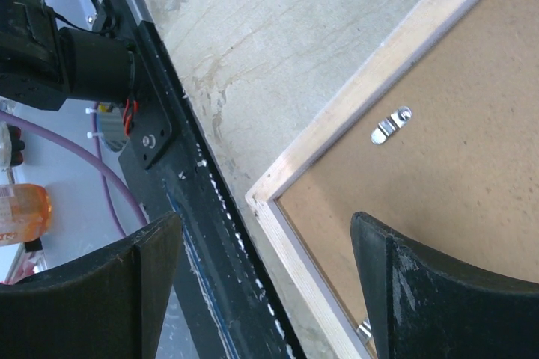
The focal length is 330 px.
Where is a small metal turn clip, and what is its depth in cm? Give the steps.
Pixel: (392, 123)
Endpoints: (372, 140), (409, 109)
Size in the image = √((409 - 372)² + (140 - 109)²) = 48 px
True size ≈ 2.3 cm
Distance = focal length × true size / size in the image = 330 × 2.3 / 48 = 15.8 cm
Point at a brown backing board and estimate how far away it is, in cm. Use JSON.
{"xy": [469, 182], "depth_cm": 14.4}
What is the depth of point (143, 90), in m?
0.313
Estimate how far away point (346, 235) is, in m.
0.186
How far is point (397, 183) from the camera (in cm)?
16.4
